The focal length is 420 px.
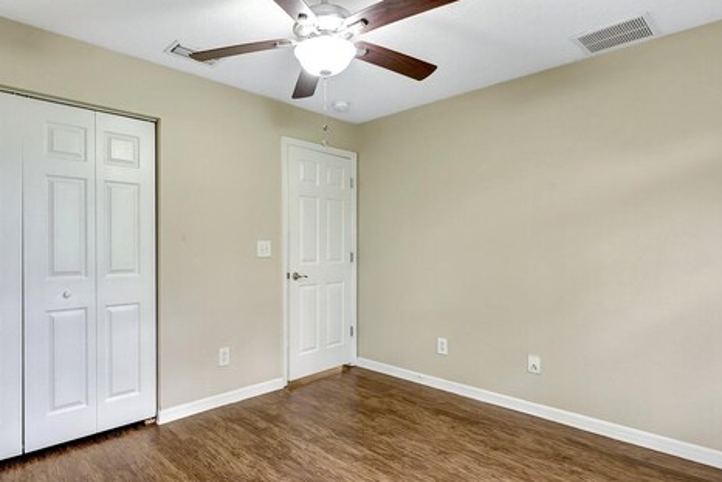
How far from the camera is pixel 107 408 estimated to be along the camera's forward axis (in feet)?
7.92

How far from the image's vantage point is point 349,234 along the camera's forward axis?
413 cm

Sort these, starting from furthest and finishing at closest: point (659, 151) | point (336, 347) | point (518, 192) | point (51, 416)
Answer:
point (336, 347) → point (518, 192) → point (659, 151) → point (51, 416)

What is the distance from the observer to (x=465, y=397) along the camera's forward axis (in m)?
3.39

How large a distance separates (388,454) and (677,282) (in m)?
1.93

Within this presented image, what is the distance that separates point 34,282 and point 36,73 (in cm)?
117

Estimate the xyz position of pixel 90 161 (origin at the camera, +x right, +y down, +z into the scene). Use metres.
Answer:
(-1.66, -0.48, 2.40)

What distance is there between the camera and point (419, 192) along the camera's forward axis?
376cm

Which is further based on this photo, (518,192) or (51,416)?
(518,192)

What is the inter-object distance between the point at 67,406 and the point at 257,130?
231 cm

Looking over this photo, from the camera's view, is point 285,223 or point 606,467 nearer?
point 606,467

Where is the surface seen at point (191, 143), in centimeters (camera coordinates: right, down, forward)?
(-121, -69, 286)

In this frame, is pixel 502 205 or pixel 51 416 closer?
pixel 51 416

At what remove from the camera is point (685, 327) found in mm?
2597

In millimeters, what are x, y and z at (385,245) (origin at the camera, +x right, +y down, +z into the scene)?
(199, 50, 3992)

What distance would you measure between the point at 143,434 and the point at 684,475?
3.07 m

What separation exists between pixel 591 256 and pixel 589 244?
8 centimetres

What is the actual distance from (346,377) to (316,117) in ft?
7.77

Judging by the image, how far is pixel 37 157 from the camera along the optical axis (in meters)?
2.18

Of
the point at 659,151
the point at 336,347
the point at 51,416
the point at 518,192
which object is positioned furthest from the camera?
the point at 336,347

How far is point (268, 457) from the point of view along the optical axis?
228cm

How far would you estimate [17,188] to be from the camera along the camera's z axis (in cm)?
210

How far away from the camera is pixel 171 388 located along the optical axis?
270cm
